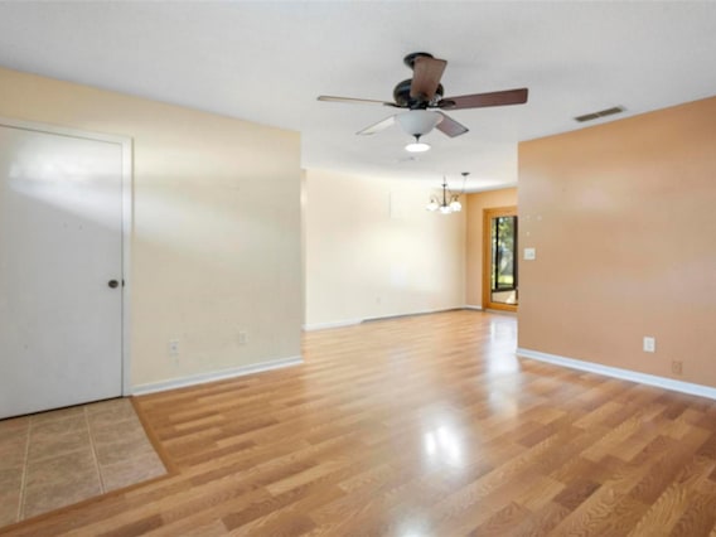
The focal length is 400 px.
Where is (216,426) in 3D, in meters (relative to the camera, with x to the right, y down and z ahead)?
(-0.99, 1.11, 2.84)

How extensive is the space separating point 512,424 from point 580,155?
296 cm

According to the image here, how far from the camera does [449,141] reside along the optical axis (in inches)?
183

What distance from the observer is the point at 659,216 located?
370 cm

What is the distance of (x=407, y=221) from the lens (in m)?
7.81

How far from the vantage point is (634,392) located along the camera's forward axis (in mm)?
3508

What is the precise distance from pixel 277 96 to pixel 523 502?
3313mm

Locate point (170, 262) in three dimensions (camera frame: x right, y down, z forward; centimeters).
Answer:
(-168, -5, 364)

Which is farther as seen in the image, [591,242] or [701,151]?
[591,242]

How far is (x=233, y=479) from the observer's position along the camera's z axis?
2.16m

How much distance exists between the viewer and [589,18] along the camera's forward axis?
89.4 inches

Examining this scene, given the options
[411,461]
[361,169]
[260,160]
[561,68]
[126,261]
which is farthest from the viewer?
[361,169]

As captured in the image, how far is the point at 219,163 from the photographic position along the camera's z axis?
3.89 metres

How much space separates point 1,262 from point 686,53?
494cm

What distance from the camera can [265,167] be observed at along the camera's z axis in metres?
4.19

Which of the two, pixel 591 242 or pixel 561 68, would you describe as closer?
pixel 561 68

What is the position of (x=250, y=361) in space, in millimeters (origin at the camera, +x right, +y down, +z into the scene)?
(-1095, 941, 4113)

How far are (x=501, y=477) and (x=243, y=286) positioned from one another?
286 centimetres

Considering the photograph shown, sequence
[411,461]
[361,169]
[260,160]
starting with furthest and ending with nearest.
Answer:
1. [361,169]
2. [260,160]
3. [411,461]

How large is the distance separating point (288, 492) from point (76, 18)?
2.87 meters

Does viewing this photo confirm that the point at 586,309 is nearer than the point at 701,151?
No

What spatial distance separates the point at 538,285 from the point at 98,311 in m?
4.42

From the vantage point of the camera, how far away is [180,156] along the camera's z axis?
367 centimetres
